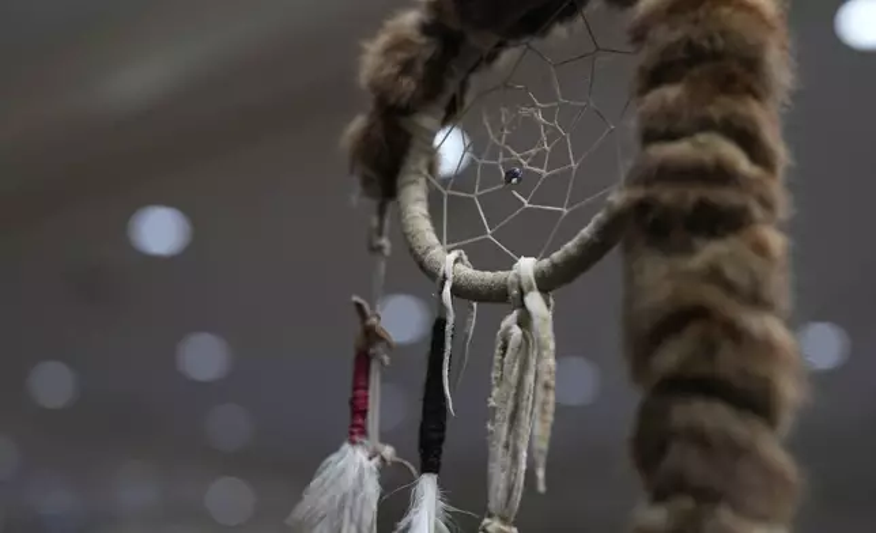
Tell me how far into the scene the wrapped hoop cord sits, measured from the camera. (Unit: cm) Number only.
92.1
Tell me how far into the scene the spot at pixel <767, 118> sits, measured from the camera. (Unit: cm) Number only.
83.6
Tell me how far into the scene the spot at pixel <580, 48> sits, measured from the camera. (Unit: cm) Number only.
95.7
Tell me how far into the scene the spot at pixel <434, 225> sits, measured from the camera. (Unit: cm) Number only.
98.0
Tell me how far into the scene the spot at pixel <736, 191> sits, measured from the camera. (Unit: cm) Number only.
82.2
